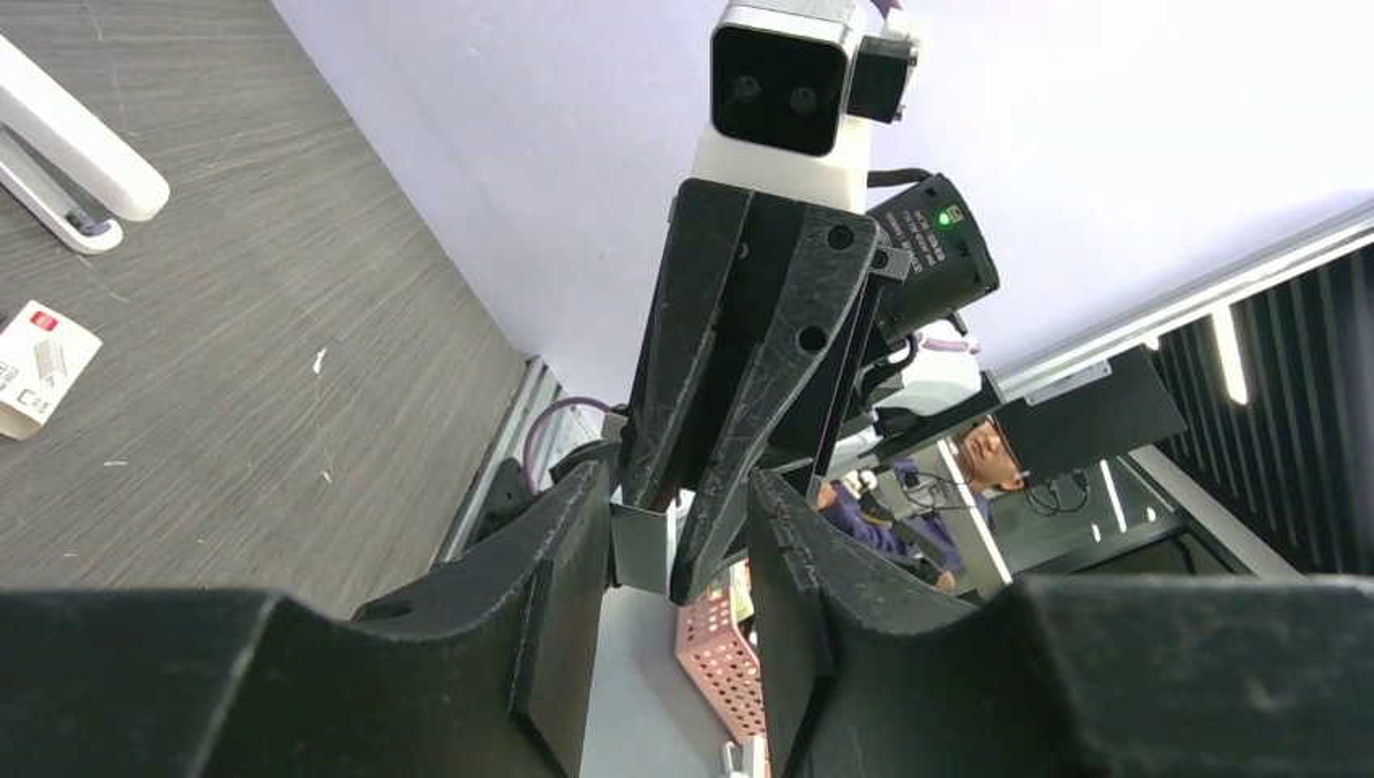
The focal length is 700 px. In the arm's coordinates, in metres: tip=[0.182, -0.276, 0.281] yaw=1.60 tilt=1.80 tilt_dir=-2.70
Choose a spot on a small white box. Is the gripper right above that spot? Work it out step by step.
Small white box: at (49, 347)
Where the gripper would land: (637, 496)
Gap right in the picture ≈ -0.119 m
Gap up in the picture ≈ 0.150 m
Picture right, in the arm's axes = (cos(yaw), sin(yaw)) = (cos(1.60), sin(1.60)) = (-0.029, 1.000)
Picture up, in the arm's axes = (-sin(yaw), cos(yaw)) = (-1.000, -0.029)
Move = gap right * picture right + gap up * picture up = -0.119 * (-0.029, 1.000) + 0.150 * (-1.000, -0.029) = (-0.147, -0.123) m
Goal = tip + move = (0.182, -0.276) + (-0.147, -0.123) = (0.035, -0.399) m
Length of the move = sqrt((-0.147)^2 + (-0.123)^2) = 0.192 m
Lined up (within 0.02 m)? 0.192 >= 0.02, so no
